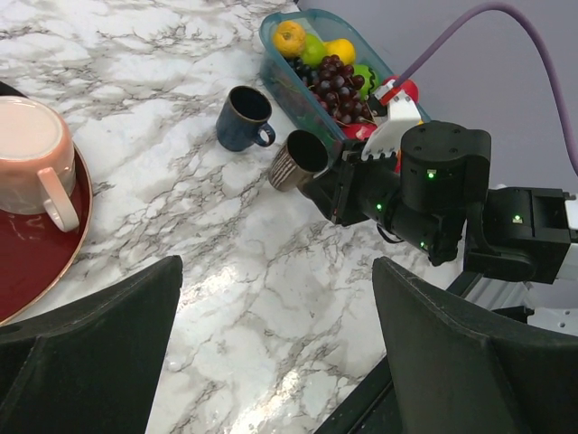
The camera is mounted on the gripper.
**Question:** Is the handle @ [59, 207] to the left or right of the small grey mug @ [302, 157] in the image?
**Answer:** Left.

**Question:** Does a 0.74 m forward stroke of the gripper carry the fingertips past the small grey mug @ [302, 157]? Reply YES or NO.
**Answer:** YES.

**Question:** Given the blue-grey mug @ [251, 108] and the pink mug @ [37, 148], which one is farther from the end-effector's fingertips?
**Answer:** The blue-grey mug.

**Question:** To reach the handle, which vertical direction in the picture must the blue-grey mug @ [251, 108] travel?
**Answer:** Down.

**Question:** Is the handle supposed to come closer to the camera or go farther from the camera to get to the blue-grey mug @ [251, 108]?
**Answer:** Farther.

